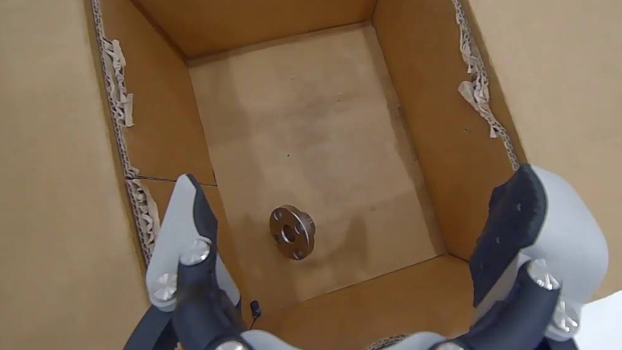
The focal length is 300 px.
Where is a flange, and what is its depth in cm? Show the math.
Location: (290, 233)
Endpoints: (282, 205), (306, 257)
Size in the image = sqrt((306 - 282)**2 + (257 - 205)**2) = 57 px
Real size ~ 5.7 cm
Distance from the camera = focal length * real size / size in the image = 300 * 5.7 / 57 = 30.0 cm
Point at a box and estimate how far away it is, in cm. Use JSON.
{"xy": [28, 93], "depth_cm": 15.5}
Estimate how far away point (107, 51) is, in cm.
17.1
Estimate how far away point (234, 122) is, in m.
0.32
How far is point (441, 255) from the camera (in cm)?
33.3
